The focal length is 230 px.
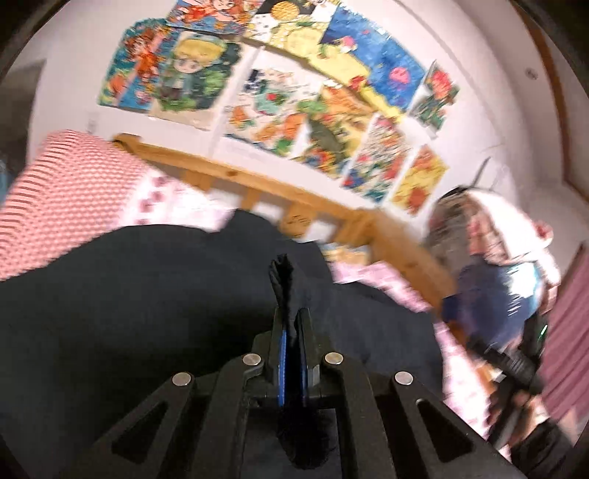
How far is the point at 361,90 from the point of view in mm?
688

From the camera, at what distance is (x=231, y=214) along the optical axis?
32.3 cm

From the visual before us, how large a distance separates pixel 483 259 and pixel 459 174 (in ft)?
3.017

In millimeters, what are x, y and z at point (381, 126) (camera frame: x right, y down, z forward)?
(382, -543, 797)

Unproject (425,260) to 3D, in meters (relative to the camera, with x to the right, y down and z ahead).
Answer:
(0.487, 0.021, 0.721)

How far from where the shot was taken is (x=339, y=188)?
37.48 inches

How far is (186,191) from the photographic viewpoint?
32.5cm

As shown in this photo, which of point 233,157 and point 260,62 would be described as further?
point 233,157

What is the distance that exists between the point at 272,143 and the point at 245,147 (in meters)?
0.100

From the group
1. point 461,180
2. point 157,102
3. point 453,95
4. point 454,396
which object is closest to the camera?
point 454,396

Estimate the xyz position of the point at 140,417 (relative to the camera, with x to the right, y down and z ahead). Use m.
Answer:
(-0.045, 0.048, 0.042)

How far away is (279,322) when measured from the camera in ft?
0.310

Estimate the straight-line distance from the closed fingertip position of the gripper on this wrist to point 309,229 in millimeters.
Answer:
890

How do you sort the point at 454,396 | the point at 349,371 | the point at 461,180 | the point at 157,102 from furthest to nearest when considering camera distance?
the point at 461,180
the point at 157,102
the point at 454,396
the point at 349,371

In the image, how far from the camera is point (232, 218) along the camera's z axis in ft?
1.043

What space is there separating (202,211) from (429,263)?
0.739 metres

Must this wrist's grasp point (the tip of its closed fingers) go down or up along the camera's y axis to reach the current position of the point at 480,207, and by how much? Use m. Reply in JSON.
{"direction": "up", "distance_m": 0.165}

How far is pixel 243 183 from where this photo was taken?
2.586ft

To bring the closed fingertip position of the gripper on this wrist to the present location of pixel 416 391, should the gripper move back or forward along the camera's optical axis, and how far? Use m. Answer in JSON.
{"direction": "back", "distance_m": 0.075}

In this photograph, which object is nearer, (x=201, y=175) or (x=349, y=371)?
(x=349, y=371)

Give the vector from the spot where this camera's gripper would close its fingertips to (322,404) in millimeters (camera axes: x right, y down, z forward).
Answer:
(10, 13, -69)

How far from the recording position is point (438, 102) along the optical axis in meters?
0.732

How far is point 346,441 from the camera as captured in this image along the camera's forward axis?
0.140 ft

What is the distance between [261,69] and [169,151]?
0.431 m

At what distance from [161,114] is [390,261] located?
1.041m

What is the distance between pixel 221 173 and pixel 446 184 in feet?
3.948

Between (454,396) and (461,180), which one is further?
(461,180)
